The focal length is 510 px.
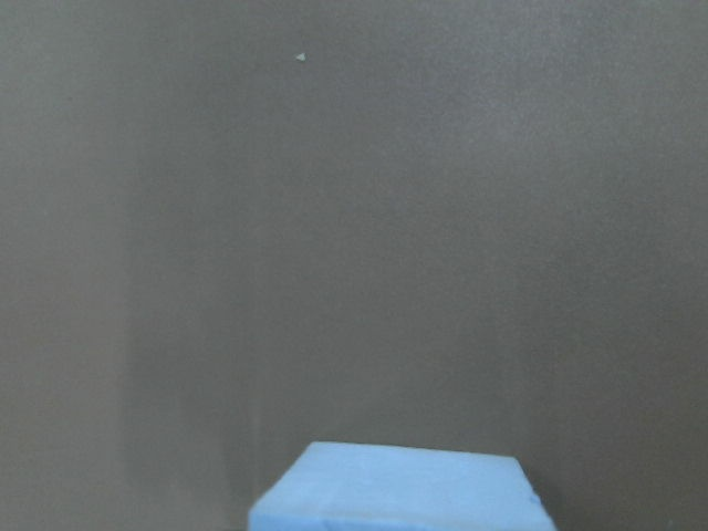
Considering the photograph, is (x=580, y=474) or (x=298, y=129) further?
(x=298, y=129)

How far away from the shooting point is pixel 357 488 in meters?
0.121

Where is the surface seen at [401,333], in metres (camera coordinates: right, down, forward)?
(0.015, 0.022, 0.163)

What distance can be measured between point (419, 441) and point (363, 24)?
0.139 metres

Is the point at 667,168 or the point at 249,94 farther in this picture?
the point at 249,94

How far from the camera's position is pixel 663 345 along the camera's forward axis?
151 mm

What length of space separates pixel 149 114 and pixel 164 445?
11.6 centimetres

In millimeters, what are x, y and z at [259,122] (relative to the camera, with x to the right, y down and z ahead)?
(-33, -49, 176)

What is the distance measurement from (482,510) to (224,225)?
118mm

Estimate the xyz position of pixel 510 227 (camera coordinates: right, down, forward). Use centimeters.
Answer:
(4.9, -1.1, 16.0)

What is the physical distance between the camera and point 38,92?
0.191m

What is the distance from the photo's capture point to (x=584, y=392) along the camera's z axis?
0.502 ft

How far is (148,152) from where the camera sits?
0.182 m

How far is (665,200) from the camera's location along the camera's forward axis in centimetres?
15.4

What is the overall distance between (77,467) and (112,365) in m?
0.037

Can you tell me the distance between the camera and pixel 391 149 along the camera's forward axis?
16.8cm

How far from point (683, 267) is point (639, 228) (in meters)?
0.017

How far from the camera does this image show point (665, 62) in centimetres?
15.7

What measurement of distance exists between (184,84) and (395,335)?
115 mm

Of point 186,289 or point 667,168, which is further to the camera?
point 186,289

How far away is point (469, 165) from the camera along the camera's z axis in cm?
16.4
